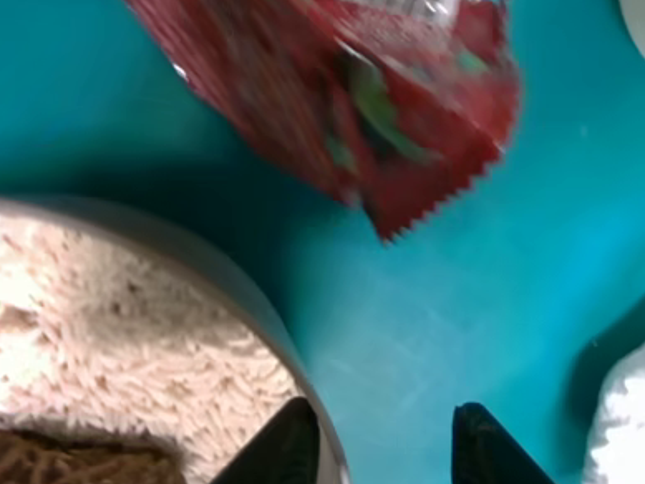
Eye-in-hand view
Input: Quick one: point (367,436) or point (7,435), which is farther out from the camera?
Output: point (367,436)
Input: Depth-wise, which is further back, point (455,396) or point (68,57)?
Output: point (455,396)
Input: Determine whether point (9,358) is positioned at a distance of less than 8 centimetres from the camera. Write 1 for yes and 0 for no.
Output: 0
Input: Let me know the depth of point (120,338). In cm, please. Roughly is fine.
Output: 12 centimetres
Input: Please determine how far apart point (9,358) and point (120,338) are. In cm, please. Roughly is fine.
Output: 2 centimetres
